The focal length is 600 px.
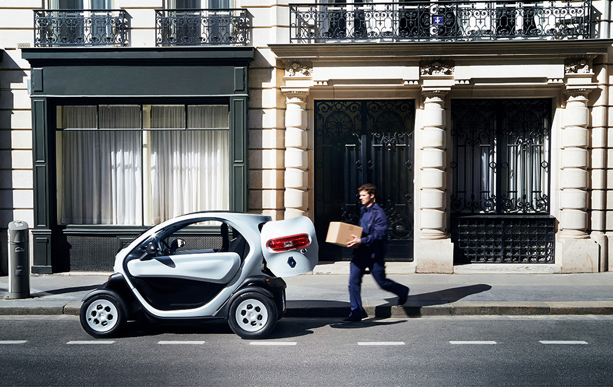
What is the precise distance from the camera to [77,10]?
38.7 feet

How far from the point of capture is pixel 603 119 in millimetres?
11594

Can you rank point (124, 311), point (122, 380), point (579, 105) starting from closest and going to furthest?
point (122, 380) < point (124, 311) < point (579, 105)

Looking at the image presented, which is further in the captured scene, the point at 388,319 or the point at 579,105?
the point at 579,105

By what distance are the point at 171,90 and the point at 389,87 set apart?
14.1ft

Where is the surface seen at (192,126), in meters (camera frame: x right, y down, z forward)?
(-2.33, -1.37, 12.26)

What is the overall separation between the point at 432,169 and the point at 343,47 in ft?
9.57

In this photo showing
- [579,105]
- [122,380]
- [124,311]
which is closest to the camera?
[122,380]

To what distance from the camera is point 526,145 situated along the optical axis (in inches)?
483

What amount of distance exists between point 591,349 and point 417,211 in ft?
18.6

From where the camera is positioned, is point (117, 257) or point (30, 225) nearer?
point (117, 257)

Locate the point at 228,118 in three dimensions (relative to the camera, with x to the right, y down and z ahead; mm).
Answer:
(-1562, -1506, 12031)

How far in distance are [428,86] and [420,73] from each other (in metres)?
0.31

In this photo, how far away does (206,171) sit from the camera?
12.3 metres

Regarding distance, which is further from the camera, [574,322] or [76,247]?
[76,247]

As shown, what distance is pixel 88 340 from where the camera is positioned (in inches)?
282

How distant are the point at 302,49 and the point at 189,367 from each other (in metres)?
7.21

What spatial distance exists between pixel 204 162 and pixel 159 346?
596cm

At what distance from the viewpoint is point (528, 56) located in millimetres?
11477

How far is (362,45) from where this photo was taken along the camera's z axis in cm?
1144

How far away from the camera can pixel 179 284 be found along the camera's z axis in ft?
23.9

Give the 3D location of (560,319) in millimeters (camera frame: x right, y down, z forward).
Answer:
(3466, 1718, 8195)

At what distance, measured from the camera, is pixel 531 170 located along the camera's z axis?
1230 cm
